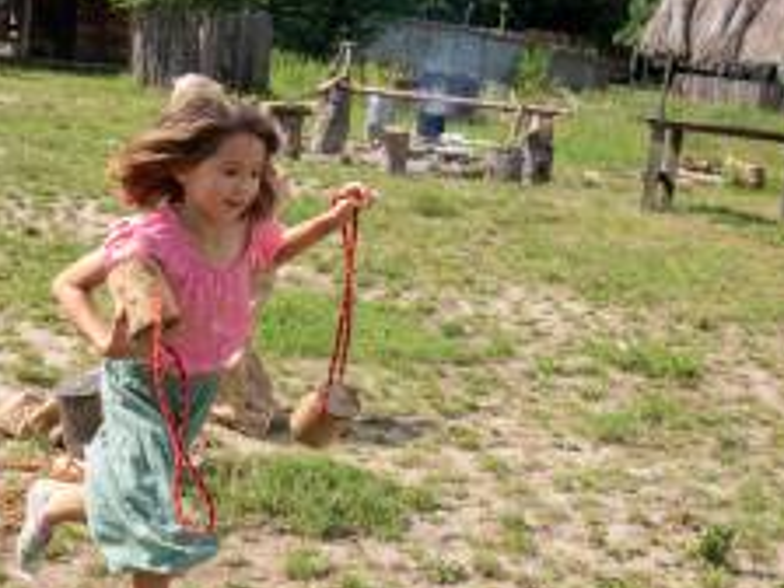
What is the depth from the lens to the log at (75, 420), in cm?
560.5
